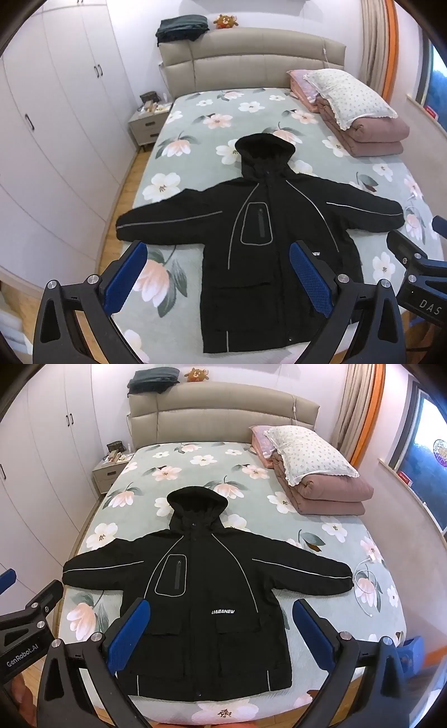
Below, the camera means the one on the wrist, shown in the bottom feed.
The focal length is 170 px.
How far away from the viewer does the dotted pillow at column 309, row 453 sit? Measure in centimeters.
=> 78.6 cm or so.
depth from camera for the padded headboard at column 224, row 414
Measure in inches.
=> It's roughly 48.6 in from the lens.
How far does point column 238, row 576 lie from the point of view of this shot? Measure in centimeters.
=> That's 60.8 cm.
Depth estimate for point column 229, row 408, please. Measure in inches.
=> Estimated at 47.6 in.
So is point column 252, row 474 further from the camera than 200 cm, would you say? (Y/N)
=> N
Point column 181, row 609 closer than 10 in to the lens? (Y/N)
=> N
